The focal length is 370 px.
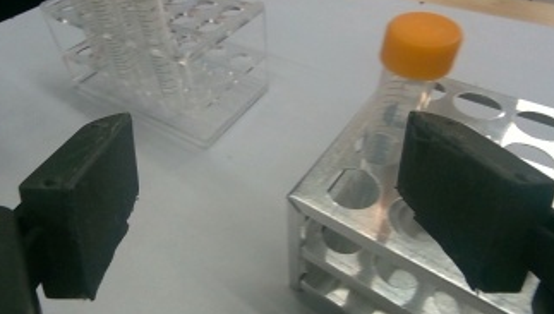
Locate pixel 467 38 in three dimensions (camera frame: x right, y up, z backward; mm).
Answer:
(169, 106, -345)

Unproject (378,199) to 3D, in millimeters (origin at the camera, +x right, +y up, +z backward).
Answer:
(35, -15, -136)

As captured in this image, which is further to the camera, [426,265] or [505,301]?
[426,265]

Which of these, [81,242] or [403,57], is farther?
[403,57]

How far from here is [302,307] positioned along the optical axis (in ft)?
0.601

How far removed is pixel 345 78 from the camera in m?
0.310

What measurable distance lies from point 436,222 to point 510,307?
0.026 metres

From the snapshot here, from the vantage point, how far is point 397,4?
39.7 centimetres

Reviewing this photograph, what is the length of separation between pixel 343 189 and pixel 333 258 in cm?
3.2

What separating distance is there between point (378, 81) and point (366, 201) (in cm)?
19.2

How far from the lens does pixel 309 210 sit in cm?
13.6

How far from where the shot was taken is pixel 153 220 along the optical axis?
0.217 metres

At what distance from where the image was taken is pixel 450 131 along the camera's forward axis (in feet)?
0.302

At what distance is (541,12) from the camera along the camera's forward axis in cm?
41.8

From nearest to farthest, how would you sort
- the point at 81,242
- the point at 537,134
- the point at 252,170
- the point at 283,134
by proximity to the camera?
the point at 81,242 → the point at 537,134 → the point at 252,170 → the point at 283,134

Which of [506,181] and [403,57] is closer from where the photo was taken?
[506,181]

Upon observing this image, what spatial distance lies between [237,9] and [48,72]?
203mm

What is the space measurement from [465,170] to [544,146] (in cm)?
8.9

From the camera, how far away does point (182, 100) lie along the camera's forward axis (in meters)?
0.260

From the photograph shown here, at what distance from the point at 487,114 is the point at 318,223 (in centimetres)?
9.2

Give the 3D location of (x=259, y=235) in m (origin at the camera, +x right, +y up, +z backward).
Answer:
(-0.010, -0.044, -0.210)

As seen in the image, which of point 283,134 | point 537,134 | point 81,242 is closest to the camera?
point 81,242

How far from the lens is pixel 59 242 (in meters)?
0.067
